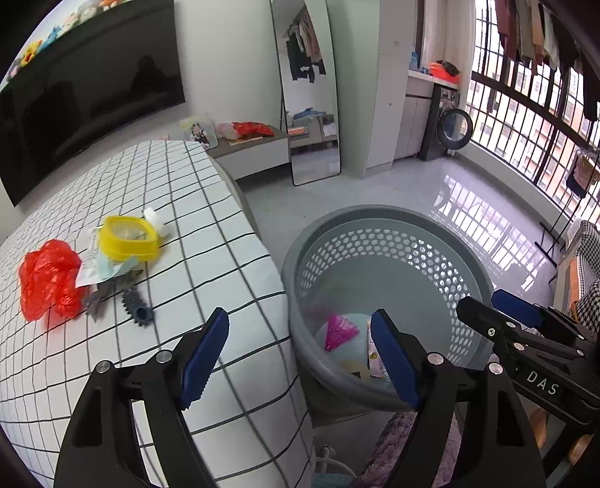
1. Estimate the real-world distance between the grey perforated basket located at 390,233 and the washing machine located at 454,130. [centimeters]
Approx. 239.6 cm.
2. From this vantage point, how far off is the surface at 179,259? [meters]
Approx. 0.211 m.
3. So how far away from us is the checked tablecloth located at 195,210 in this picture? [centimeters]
Approx. 26.4 cm.
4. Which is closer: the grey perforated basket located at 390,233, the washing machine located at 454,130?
The grey perforated basket.
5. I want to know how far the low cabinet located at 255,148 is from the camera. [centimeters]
Approx. 126.3 cm.
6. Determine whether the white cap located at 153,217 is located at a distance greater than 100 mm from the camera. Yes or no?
Yes.
